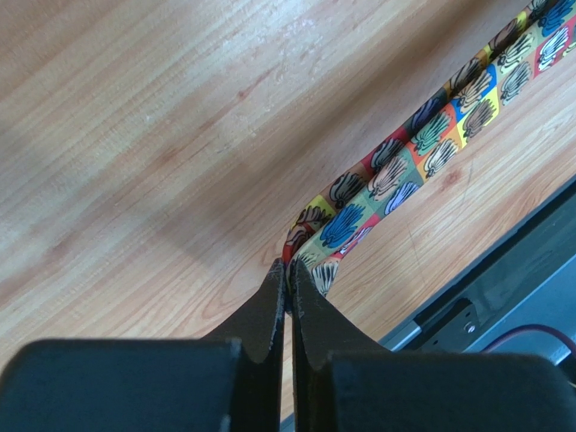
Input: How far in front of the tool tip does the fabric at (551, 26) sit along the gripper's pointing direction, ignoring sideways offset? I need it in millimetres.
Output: 76 millimetres
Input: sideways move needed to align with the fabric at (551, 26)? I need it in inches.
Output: 4.0 inches right
